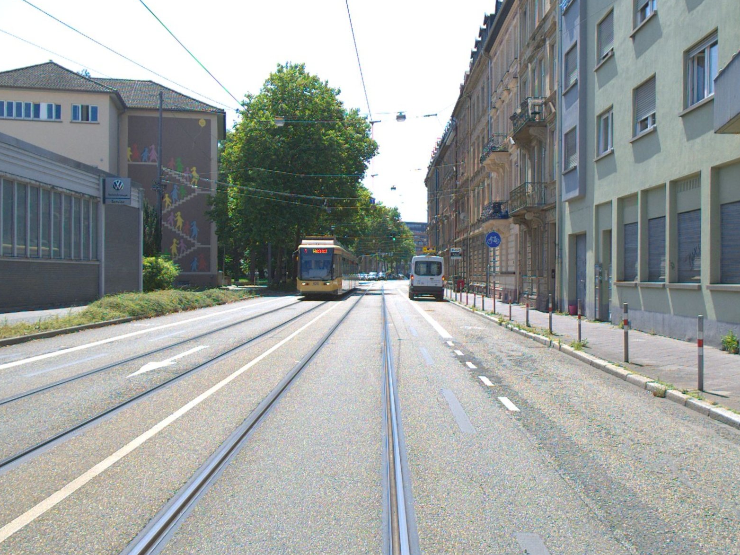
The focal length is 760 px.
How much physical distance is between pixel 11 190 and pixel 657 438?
86.4ft

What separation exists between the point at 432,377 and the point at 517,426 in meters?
3.60

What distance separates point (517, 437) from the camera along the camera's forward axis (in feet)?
24.2

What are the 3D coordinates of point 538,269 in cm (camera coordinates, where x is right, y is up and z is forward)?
(733, 31, 3302)

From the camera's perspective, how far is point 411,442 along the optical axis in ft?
23.4

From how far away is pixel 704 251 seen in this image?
15.9 m

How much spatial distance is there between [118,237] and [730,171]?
102 ft

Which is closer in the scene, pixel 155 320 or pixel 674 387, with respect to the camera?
pixel 674 387

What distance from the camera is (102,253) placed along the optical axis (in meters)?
36.4

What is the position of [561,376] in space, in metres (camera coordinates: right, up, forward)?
(3.04, -1.50, 12.04)

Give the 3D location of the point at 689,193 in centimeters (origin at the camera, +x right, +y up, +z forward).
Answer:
(728, 181, 1712)

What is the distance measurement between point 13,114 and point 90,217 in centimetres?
2549

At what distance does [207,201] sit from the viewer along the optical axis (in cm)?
6345

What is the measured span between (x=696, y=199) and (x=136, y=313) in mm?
17380

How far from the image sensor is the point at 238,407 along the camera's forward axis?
883 cm

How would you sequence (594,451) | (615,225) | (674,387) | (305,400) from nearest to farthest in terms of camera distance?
(594,451) < (305,400) < (674,387) < (615,225)

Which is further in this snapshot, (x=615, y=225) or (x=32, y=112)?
(x=32, y=112)

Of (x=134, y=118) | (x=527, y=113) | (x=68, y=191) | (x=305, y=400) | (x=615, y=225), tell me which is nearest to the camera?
(x=305, y=400)

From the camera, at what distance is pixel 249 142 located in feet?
188

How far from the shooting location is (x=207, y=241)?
63.5 meters

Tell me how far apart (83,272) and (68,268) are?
177 cm

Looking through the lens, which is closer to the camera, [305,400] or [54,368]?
[305,400]

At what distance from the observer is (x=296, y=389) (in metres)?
10.4
